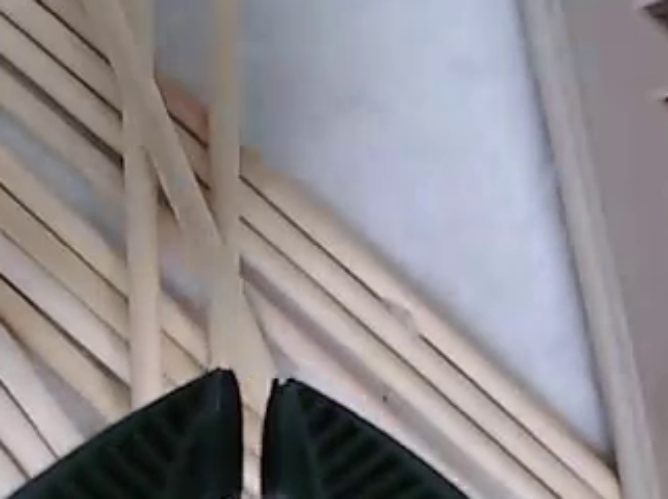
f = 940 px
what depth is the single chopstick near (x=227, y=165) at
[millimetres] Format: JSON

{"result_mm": 173}

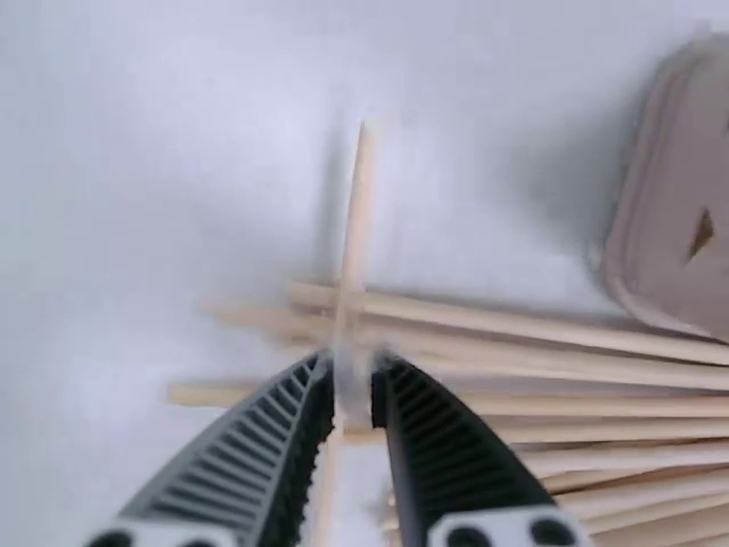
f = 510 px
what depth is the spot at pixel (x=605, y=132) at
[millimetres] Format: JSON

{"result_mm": 138}

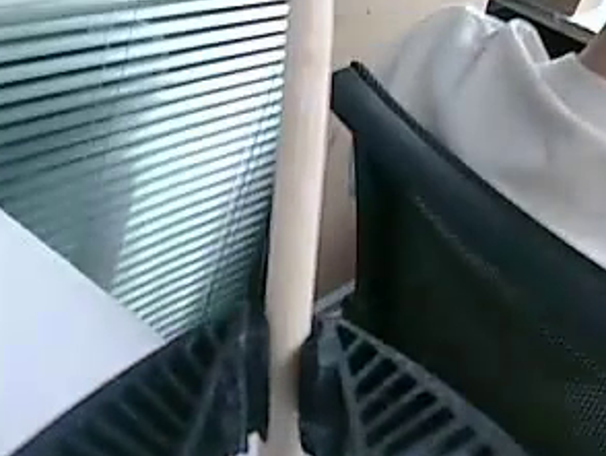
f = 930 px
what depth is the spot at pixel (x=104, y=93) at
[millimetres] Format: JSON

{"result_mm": 1053}

